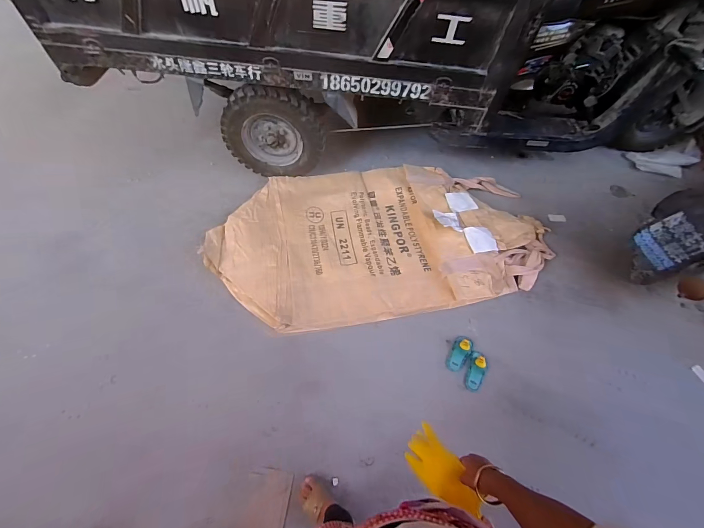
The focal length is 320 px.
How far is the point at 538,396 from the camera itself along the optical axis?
141.6 centimetres

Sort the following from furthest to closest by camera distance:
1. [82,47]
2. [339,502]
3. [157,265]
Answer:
[157,265] → [82,47] → [339,502]

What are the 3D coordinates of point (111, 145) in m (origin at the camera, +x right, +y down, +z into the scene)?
(-1.666, -0.818, 2.209)

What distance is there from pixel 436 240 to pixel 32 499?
193.8cm

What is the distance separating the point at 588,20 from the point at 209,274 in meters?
2.260

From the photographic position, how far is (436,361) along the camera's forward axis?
142.8cm

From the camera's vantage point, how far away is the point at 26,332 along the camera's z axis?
1650mm

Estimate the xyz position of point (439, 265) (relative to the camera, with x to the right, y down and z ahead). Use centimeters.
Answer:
(45.4, 0.9, 164.8)

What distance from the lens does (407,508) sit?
51.8 centimetres

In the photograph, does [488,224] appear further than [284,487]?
Yes

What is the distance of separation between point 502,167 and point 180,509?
98.04 inches

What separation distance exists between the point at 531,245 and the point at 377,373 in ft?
3.764

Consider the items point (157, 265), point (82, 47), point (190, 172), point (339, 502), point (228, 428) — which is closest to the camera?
point (339, 502)

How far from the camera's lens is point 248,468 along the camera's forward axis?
1187 mm

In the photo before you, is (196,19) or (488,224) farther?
(488,224)

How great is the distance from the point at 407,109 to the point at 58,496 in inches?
96.79

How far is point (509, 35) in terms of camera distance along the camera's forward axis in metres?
1.183

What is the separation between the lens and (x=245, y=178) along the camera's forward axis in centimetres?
221.9

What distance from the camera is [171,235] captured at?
1969 millimetres

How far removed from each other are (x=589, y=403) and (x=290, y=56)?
202.7cm

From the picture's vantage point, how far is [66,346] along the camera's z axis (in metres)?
1.459

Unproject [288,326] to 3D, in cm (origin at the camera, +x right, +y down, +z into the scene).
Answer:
(-29.1, 28.5, 145.6)

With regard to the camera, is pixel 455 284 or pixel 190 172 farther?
pixel 190 172
